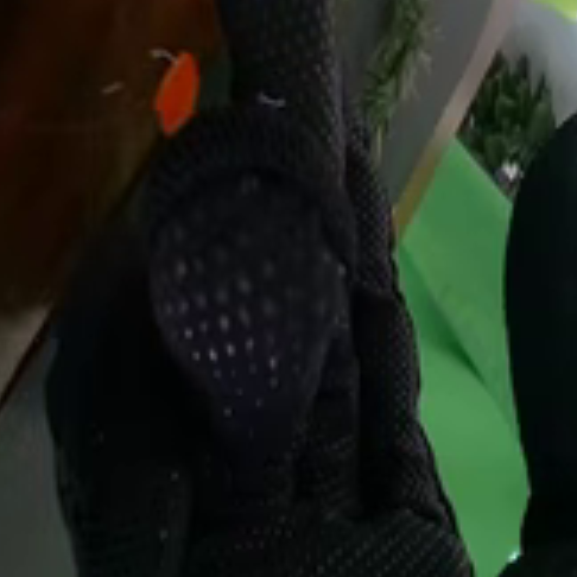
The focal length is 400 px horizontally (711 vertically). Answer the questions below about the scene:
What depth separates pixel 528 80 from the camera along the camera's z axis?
269.5cm

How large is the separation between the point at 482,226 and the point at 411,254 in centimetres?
25.5

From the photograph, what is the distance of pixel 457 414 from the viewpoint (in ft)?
4.321

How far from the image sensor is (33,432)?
10.5 centimetres

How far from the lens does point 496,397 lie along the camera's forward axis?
1.331 meters

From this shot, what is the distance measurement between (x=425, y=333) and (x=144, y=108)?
4.486 ft

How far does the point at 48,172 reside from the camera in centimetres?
7.9

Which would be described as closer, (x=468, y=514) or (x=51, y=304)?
(x=51, y=304)

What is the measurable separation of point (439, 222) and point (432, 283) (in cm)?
12.9

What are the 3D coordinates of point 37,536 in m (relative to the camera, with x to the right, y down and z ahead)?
(-0.080, 0.045, 0.124)

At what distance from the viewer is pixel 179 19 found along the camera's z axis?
0.296 ft

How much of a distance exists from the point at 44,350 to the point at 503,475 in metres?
1.436

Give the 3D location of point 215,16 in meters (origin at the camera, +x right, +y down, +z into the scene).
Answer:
(-0.018, -0.038, 0.098)

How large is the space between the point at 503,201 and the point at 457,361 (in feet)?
1.226

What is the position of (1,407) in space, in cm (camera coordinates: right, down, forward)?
(-7.0, 1.6, 9.3)

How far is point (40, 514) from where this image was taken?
121 millimetres

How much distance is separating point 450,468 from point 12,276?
1.361m

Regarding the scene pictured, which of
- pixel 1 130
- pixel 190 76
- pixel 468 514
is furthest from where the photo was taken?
pixel 468 514

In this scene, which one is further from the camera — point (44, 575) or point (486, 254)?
point (486, 254)

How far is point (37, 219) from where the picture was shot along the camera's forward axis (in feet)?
0.266

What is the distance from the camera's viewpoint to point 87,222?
9.2cm

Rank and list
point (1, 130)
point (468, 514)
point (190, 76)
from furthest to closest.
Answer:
point (468, 514) → point (190, 76) → point (1, 130)

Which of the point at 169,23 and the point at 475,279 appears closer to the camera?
the point at 169,23
